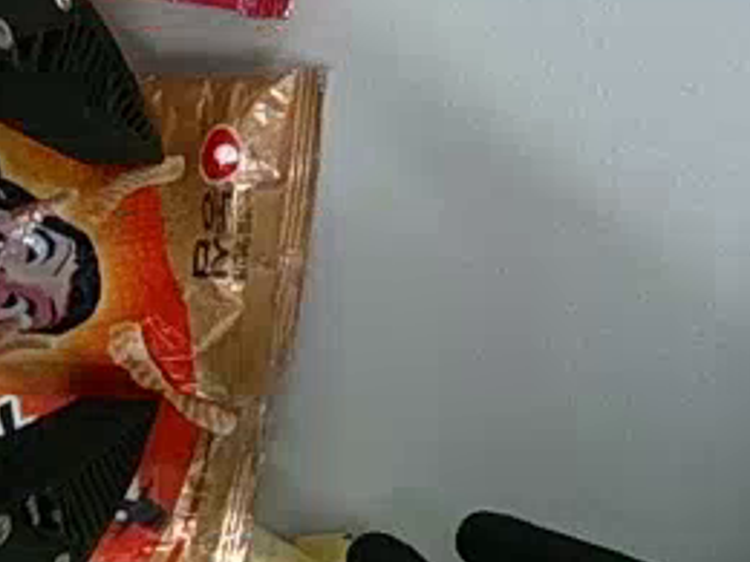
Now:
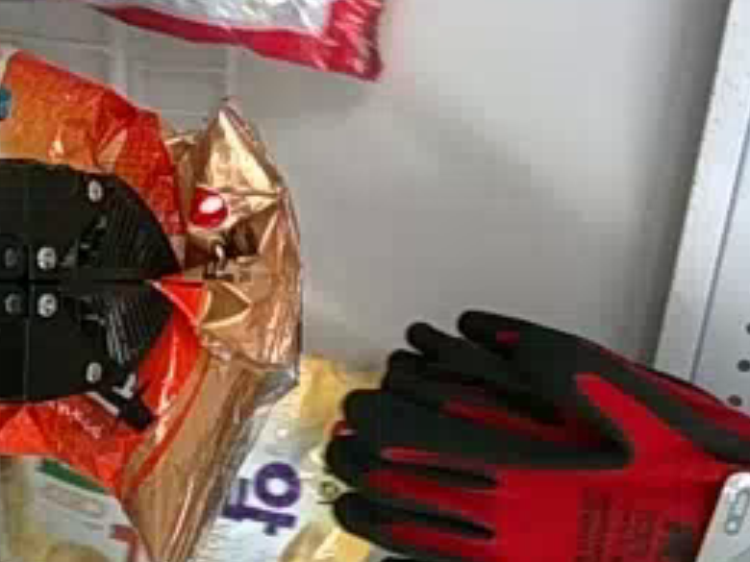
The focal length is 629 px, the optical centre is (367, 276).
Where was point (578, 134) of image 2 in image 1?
[710, 117]
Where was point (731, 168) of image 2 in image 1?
out of view
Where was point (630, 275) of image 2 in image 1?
out of view
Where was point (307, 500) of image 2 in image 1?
out of view
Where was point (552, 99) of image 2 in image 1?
[651, 42]
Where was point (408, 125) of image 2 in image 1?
[349, 107]
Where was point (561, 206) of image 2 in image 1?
[666, 269]
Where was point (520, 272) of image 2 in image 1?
[578, 394]
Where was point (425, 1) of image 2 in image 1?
out of view
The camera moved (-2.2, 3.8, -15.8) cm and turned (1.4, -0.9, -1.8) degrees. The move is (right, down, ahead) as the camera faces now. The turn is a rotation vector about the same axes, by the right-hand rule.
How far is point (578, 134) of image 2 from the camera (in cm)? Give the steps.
Match in image 1: (710, 117)
Lens distortion: small
With the camera's turn undone = (710, 117) rotated by (-1.4, 0.9, 1.8) degrees = (726, 143)
Shift in x = 726 - 578 = 148 px
Pixels from centre = 726 - 367 = 359 px
Depth = (focal length · move right - pixels from centre · move ahead) / shift = (629 · (-2.2) - 359 · (-15.8)) / 148 = (-1383.8 - (-5672.2)) / 148 = 4288.4 / 148 = 29.0 cm
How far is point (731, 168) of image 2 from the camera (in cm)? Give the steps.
Match in image 1: out of view, so can't triangulate
Depth ≈ 24.3 cm
